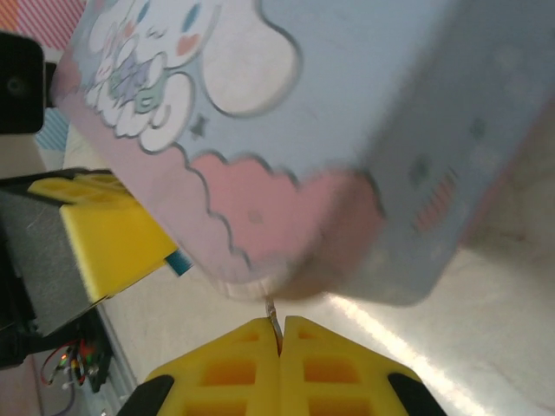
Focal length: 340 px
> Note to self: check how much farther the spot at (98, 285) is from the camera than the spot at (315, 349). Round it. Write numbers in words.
Four centimetres.
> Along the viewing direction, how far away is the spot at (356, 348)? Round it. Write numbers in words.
Seven centimetres.
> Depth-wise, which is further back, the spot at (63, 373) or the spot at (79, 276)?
The spot at (63, 373).
